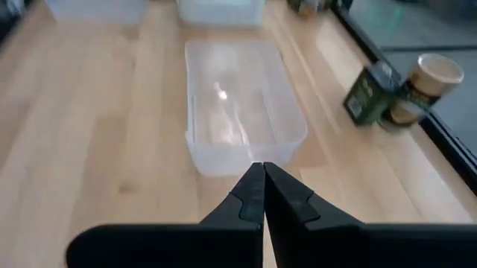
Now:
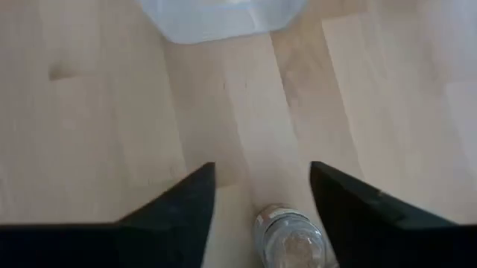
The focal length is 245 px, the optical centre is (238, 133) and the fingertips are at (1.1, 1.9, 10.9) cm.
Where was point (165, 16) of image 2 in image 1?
[201, 153]
